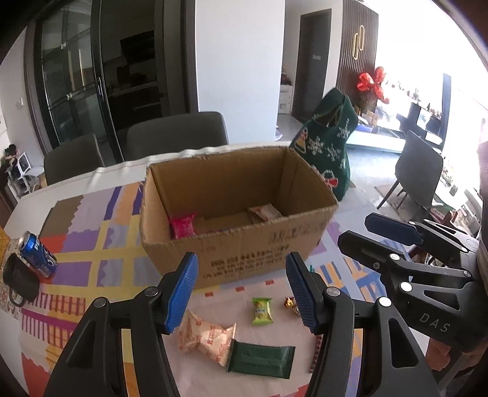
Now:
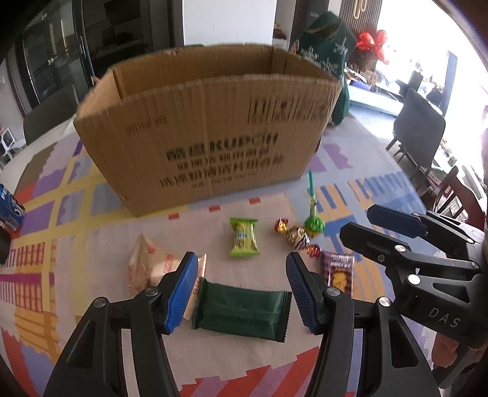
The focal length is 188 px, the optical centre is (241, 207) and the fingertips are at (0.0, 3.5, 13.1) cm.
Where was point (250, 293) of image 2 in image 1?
[266, 348]
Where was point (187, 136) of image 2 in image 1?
[227, 254]
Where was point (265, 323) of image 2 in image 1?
[276, 367]
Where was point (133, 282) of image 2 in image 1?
[183, 343]
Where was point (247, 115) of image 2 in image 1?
[268, 240]
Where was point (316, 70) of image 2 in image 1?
[321, 185]
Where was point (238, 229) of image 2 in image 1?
[258, 306]
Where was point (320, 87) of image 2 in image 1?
[321, 214]
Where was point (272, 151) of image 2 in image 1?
[284, 253]
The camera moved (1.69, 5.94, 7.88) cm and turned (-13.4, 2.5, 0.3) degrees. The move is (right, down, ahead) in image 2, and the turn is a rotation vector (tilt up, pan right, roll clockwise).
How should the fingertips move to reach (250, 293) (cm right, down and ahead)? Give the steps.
Match in image 1: (266, 348)
Lens distortion: too large to triangulate
Estimated depth ≈ 16.4 cm
Right of the camera ≈ 0.9 cm
Down from the camera ≈ 8.1 cm
From the fingertips = (right, down, depth) - fingertips = (0.9, 8.1, 16.4) - (0.0, 3.5, 13.1) = (0.9, 4.6, 3.3) cm
If I closed now, would that point be between the fingertips? no
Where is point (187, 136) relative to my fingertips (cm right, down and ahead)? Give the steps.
Match in image 1: (227, 254)
Lens distortion: too large to triangulate
Estimated depth ≈ 13.5 cm
Right of the camera ≈ -4.2 cm
Down from the camera ≈ -5.5 cm
From the fingertips = (right, down, depth) - fingertips = (-4.2, -5.5, 13.5) - (0.0, 3.5, 13.1) = (-4.2, -9.0, 0.4) cm
If I closed now, would that point be between the fingertips? no
